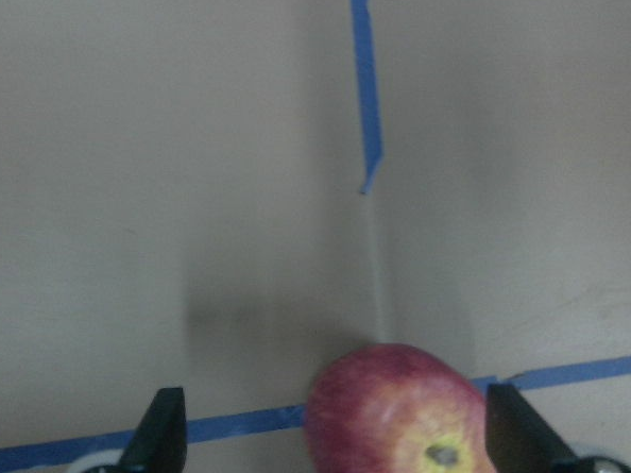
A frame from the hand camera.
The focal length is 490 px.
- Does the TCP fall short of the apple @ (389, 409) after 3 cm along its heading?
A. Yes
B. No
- B.
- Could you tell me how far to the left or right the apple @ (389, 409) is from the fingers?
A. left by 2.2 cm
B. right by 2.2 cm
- B.
